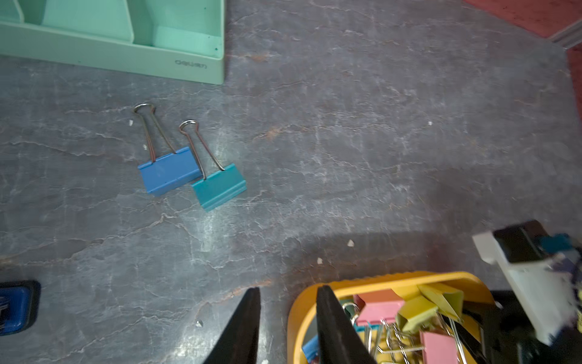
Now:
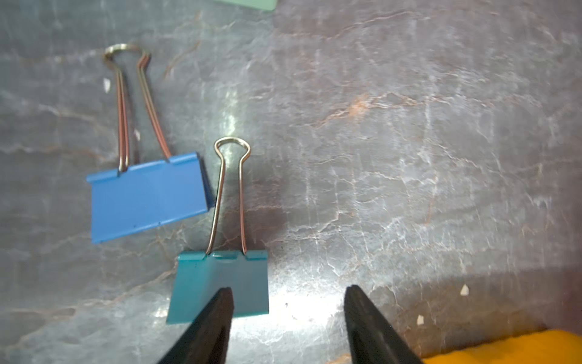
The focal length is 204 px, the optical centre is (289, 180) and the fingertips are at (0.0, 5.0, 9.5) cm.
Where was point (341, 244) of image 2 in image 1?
[263, 210]
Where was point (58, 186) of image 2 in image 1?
[101, 173]
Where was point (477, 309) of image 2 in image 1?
[361, 256]
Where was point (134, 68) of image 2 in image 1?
[149, 114]
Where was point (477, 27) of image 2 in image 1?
[346, 88]
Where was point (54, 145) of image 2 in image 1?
[101, 152]
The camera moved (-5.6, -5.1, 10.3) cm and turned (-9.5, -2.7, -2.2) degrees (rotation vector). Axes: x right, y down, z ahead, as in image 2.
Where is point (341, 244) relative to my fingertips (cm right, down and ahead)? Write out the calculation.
Same point in image 1: (263, 210)
Lens distortion: small
With the camera's turn undone = (263, 210) rotated by (9.5, 2.7, 2.2) degrees = (272, 175)
Parallax in x = 272 - 341 = -69 px
Pixels from centre = 272 - 289 = -17 px
Depth = (focal length · move right - pixels from centre · move ahead) / parallax = (204 · (-5.6) - (-17) · 10.3) / (-69) = (-1142.4 - (-175.1)) / (-69) = -967.3 / (-69) = 14.0 cm
Right of the camera ≈ 3.6 cm
Down from the camera ≈ 4.1 cm
From the fingertips = (right, down, depth) - fingertips = (3.6, 4.1, 14.0) - (0.0, 5.0, 9.5) = (3.6, -0.9, 4.5) cm
Is that point where the fingertips would close? no
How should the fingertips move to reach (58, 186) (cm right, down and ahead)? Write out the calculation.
Same point in image 1: (101, 173)
Lens distortion: small
With the camera's turn undone = (101, 173) rotated by (9.5, 2.7, 2.2) degrees = (115, 133)
Parallax in x = 115 - 58 = 57 px
Pixels from centre = 115 - 289 = -174 px
Depth = (focal length · move right - pixels from centre · move ahead) / parallax = (204 · (-5.6) - (-174) · 10.3) / 57 = (-1142.4 - (-1792.2)) / 57 = 649.8 / 57 = 11.4 cm
Right of the camera = (x - centre x) · depth / focal length = (58 - 289) · 11.4 / 204 = -12.9 cm
Down from the camera = (y - centre y) · depth / focal length = (186 - 180) · 11.4 / 204 = 0.3 cm
From the fingertips = (right, down, depth) - fingertips = (-12.9, 0.3, 11.4) - (0.0, 5.0, 9.5) = (-12.9, -4.7, 1.9) cm
Is that point where the fingertips would close? no
